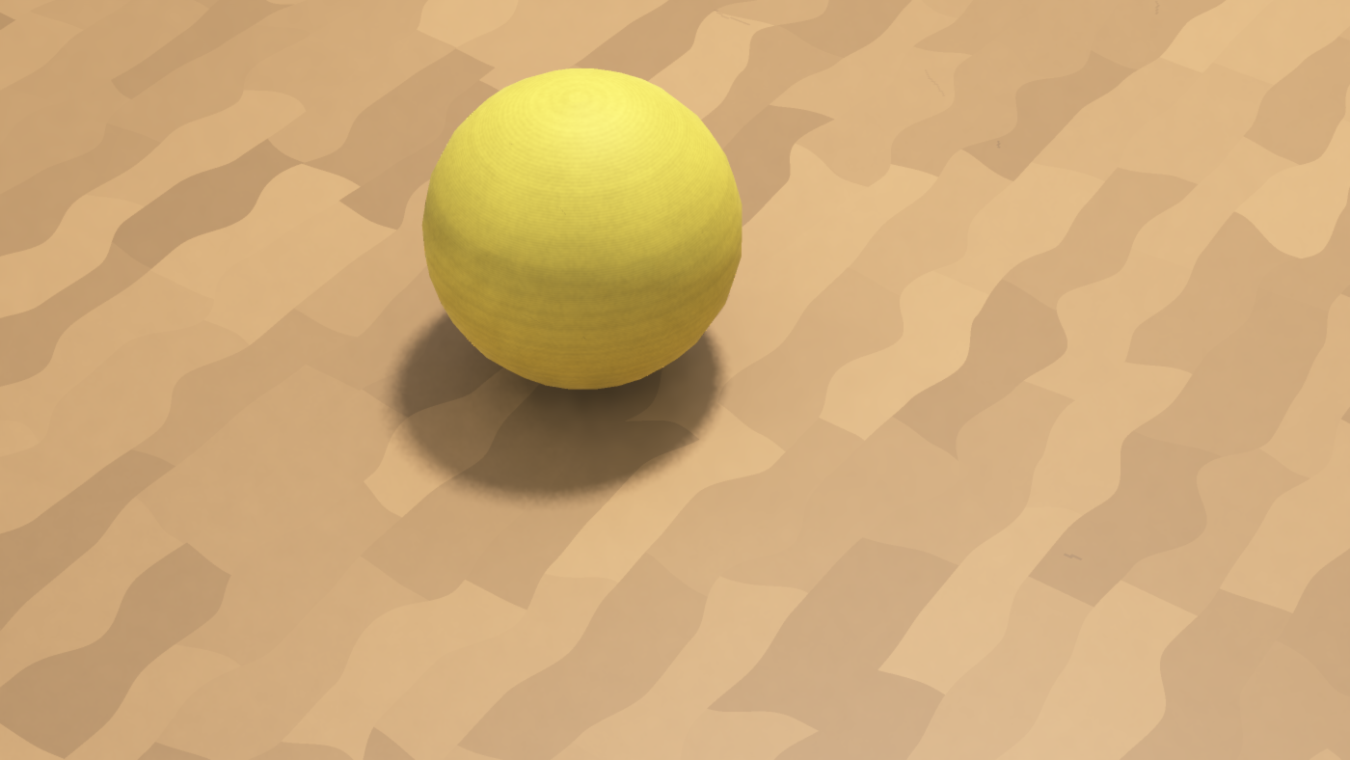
Looking at the ball, how wide is it?
Answer: approximately 55 millimeters
